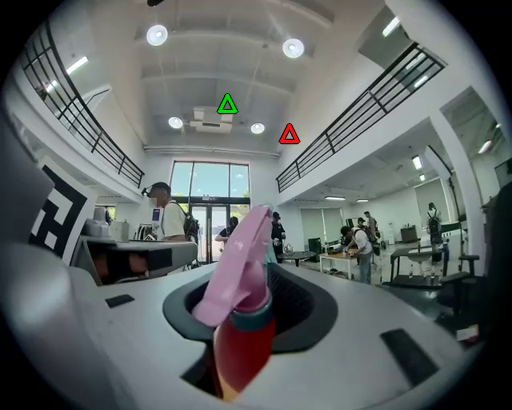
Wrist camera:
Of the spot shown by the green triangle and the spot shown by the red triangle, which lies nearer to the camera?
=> The spot shown by the green triangle
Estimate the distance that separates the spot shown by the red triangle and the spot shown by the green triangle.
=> 6.4 ft
